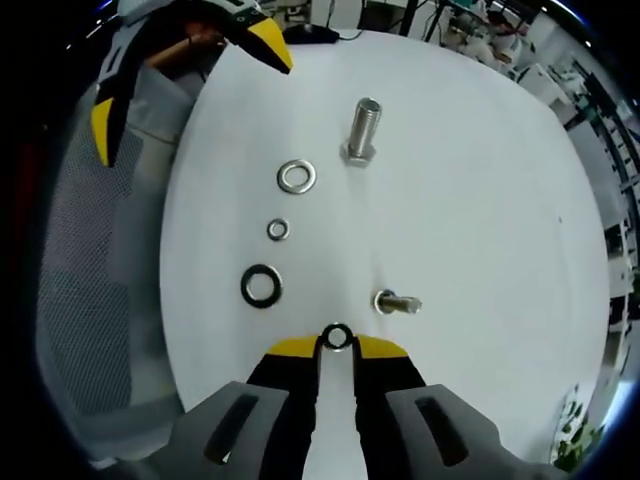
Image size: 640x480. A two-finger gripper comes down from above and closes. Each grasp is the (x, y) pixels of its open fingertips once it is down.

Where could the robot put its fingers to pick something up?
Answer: [[347, 116], [380, 148]]

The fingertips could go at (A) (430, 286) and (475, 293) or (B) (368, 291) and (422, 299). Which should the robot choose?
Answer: B

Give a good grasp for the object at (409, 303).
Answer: [[389, 326], [400, 280]]

